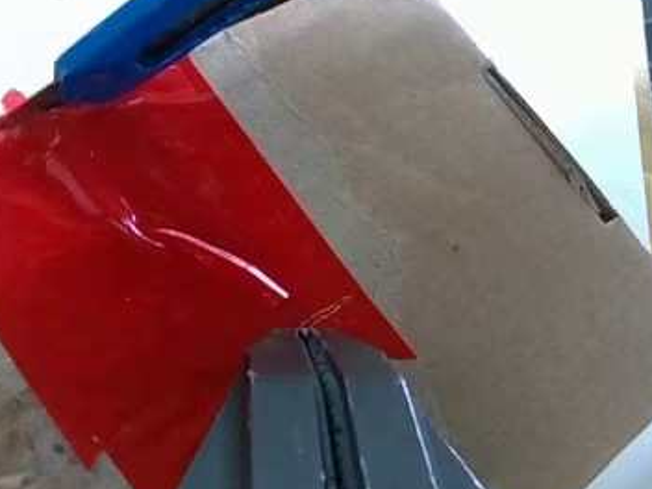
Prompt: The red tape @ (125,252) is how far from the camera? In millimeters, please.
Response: roughly 110mm

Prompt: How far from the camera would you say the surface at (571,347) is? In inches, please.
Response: roughly 5.0in

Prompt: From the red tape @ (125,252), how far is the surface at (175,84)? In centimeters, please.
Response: roughly 3.3cm

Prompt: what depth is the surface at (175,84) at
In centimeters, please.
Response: roughly 12.6cm

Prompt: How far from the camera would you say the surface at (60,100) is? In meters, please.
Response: roughly 0.116m

